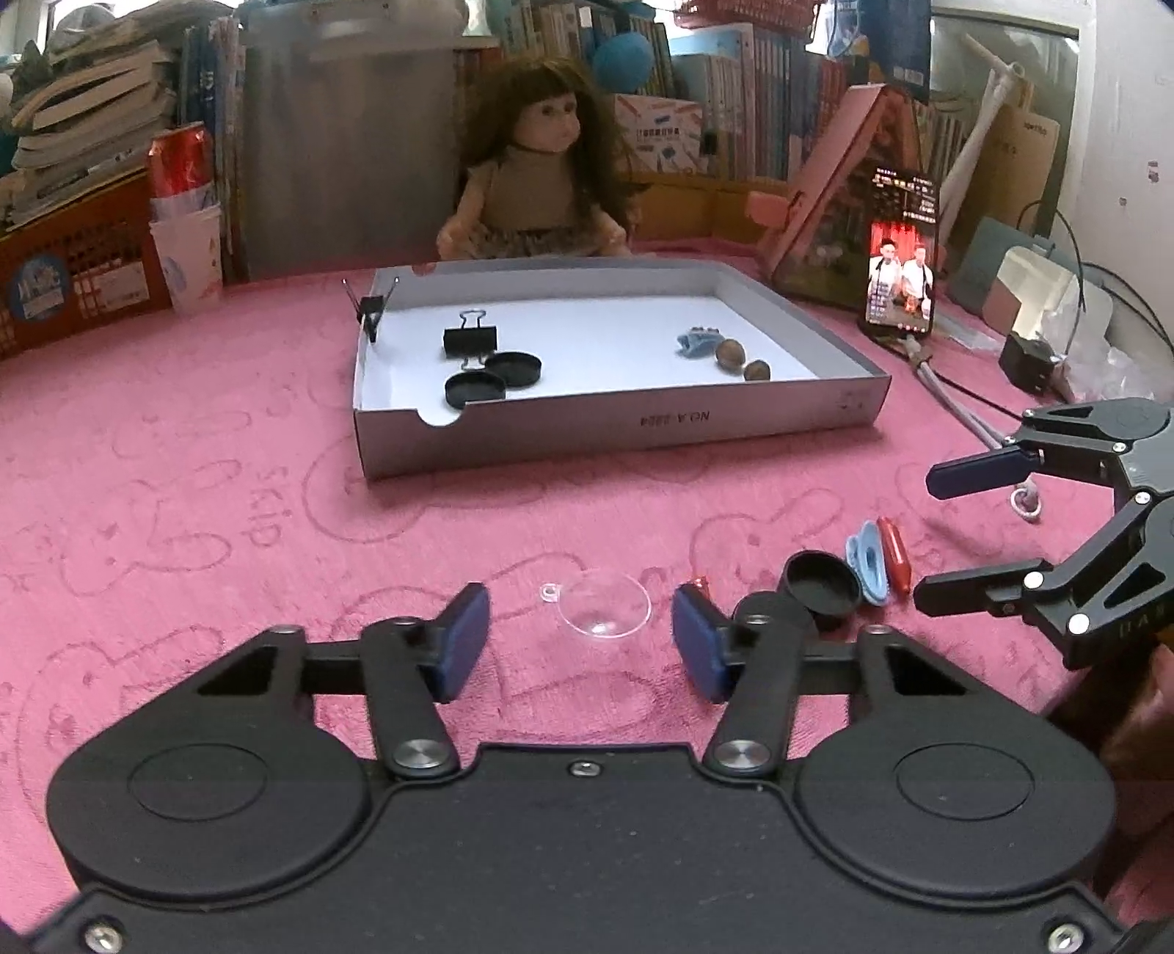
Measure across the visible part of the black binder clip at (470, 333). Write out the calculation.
True size ≈ 3.3 cm
Opposite edges: (444, 333), (496, 333)
Size in the image = 496 - 444 = 52 px
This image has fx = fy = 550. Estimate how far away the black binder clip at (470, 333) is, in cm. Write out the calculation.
Distance from the camera = focal length * true size / size in the image = 550 * 3.3 / 52 = 34.9 cm
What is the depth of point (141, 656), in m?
0.144
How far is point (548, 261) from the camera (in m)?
0.431
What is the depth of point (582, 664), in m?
0.173
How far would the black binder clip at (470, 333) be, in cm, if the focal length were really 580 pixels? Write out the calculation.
Distance from the camera = focal length * true size / size in the image = 580 * 3.3 / 52 = 36.8 cm
